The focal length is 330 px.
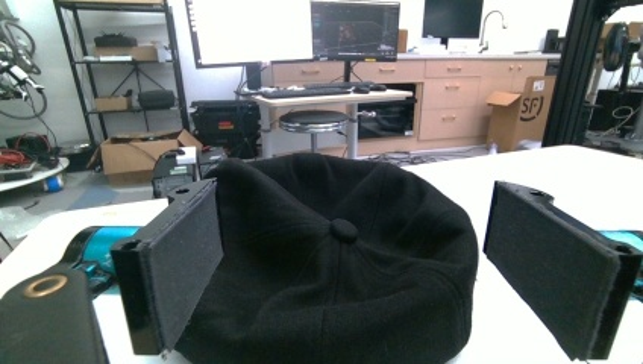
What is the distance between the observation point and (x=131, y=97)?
8.865ft

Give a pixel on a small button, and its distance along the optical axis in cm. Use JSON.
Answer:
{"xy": [345, 228], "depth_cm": 21.7}

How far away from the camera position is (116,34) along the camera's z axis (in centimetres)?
259.2

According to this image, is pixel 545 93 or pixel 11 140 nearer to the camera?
pixel 11 140

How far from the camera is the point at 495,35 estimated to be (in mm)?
3384

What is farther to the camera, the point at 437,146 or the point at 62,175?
the point at 437,146

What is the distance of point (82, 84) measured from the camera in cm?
267.9

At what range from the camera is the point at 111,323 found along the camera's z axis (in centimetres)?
22.1

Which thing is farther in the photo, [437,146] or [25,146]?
[437,146]

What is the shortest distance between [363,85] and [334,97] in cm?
41.6

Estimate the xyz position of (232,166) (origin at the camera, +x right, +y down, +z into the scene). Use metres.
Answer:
(-0.075, -0.013, 0.277)

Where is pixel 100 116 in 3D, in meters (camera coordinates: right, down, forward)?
(-1.859, -0.552, 2.750)

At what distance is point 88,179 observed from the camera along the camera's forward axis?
2.442m

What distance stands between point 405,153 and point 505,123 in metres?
0.862

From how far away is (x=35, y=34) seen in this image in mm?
2489

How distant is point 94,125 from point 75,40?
666 millimetres

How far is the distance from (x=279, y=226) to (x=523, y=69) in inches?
141.57

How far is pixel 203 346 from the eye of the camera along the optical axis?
0.164 meters
